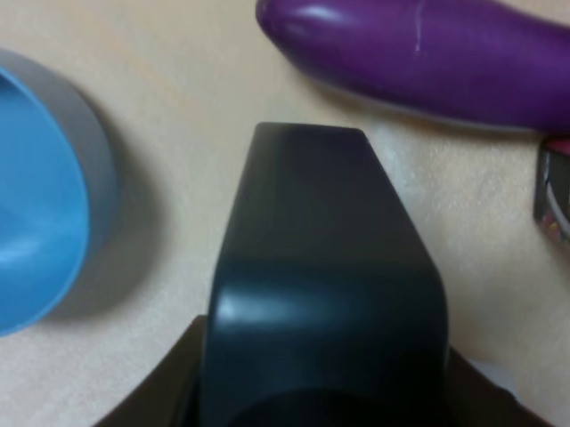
Input: How long would a straight line from point x=536, y=326 to the purple eggplant at x=427, y=52 be (inches)? No need to be exact. Reply in plain English. (Use "n/a" if it's out of view.)
Output: It comes to 6 inches.
